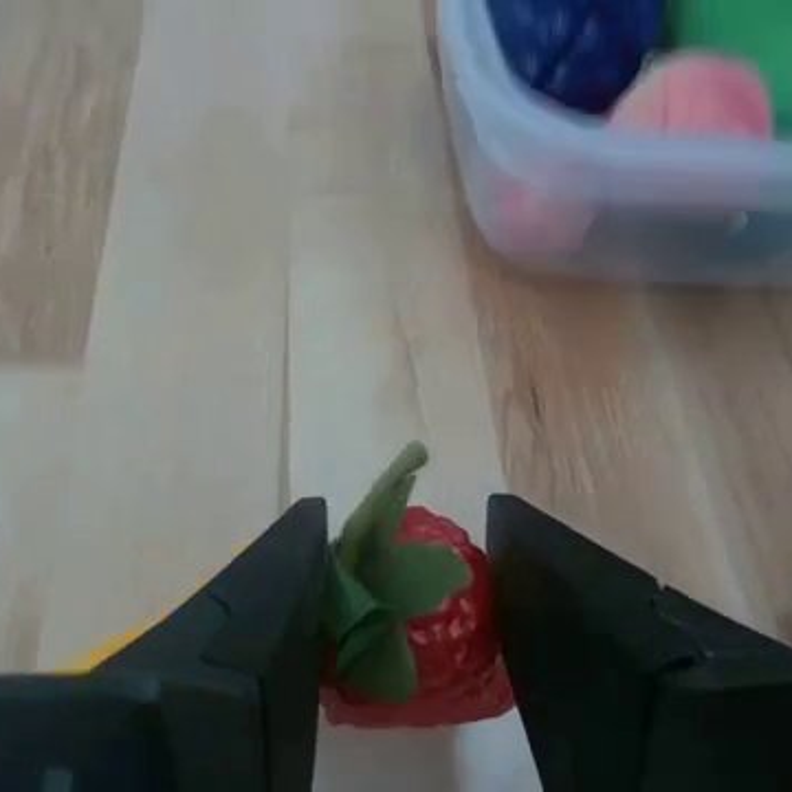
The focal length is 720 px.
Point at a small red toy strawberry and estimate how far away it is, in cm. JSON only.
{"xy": [412, 674], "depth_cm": 8.9}
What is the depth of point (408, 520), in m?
0.098
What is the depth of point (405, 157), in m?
0.195
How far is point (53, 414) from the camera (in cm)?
14.5
